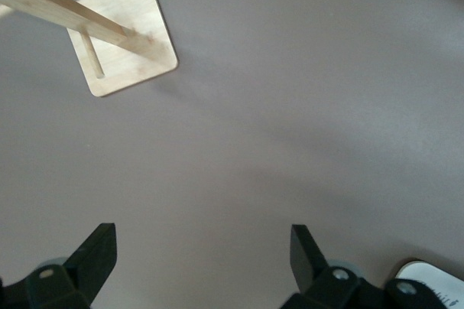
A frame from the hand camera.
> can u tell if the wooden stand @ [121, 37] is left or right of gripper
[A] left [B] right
[A]
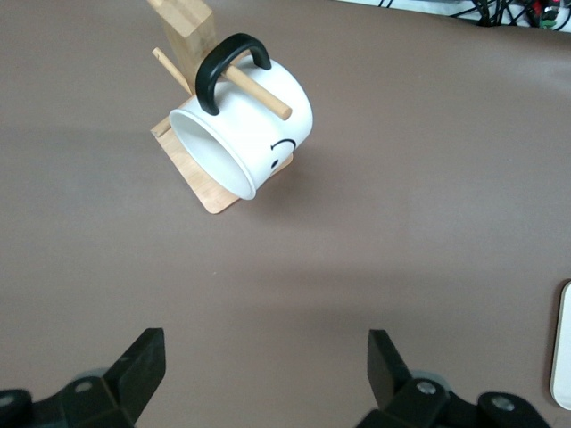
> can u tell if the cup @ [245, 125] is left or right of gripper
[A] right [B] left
[B]
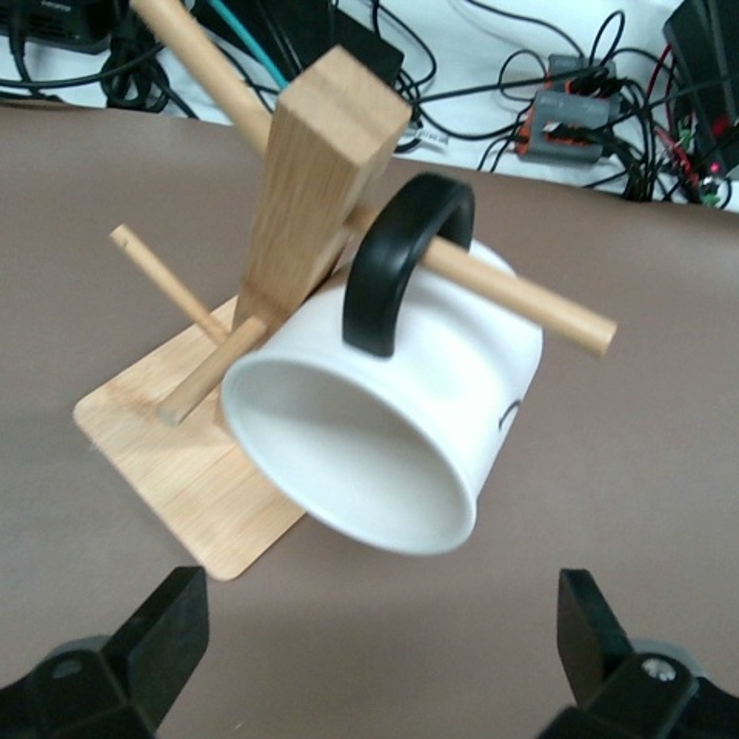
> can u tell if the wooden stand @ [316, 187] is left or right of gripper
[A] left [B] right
[A]
